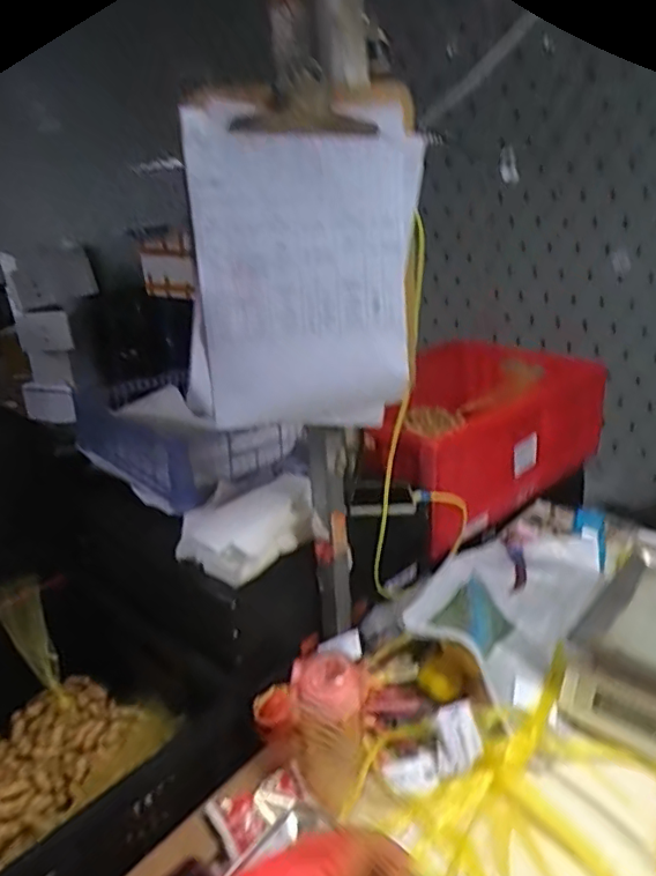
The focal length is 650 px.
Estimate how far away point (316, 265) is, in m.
0.608
